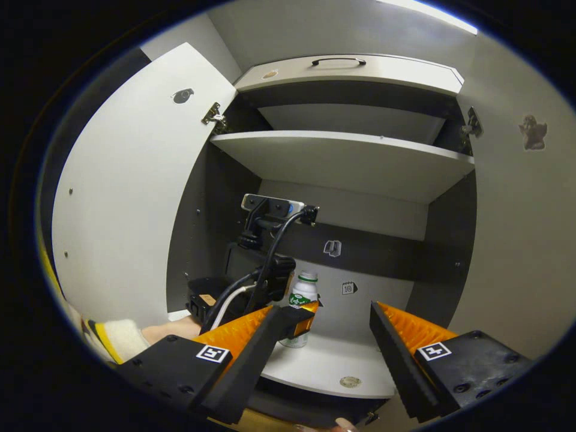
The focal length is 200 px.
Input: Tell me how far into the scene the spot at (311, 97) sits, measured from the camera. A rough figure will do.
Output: Roughly 34 centimeters.
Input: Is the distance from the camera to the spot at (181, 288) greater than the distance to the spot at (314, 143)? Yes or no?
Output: yes
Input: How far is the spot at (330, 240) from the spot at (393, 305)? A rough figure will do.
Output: Close to 25 centimeters.
